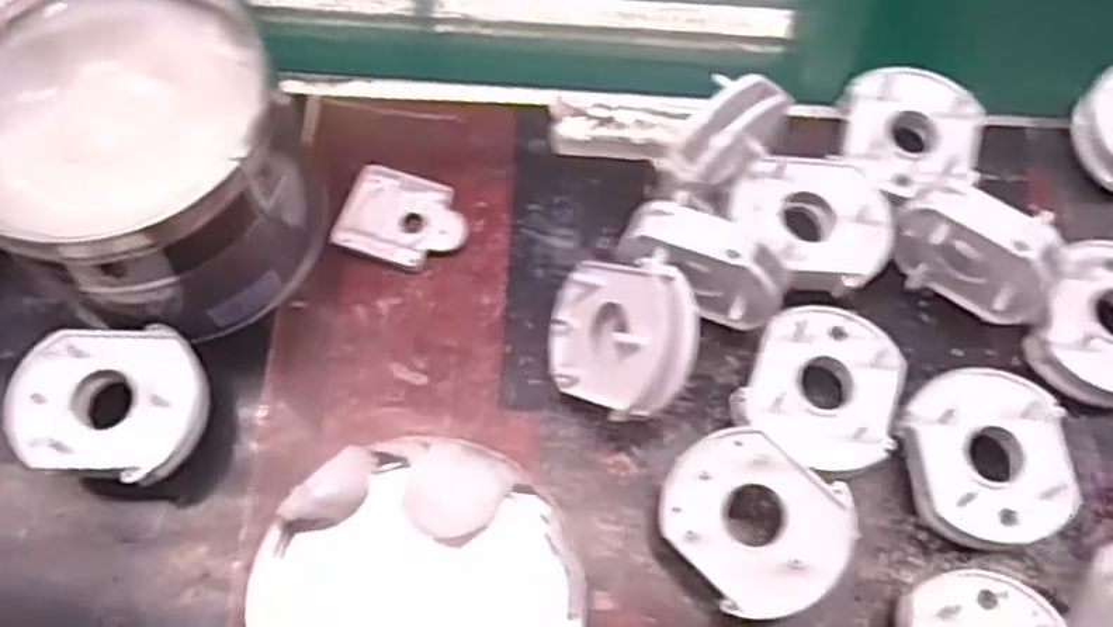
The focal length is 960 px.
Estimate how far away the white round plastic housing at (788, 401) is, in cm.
41.4
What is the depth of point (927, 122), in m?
0.449
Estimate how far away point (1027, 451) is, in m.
0.383
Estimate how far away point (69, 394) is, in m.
0.384
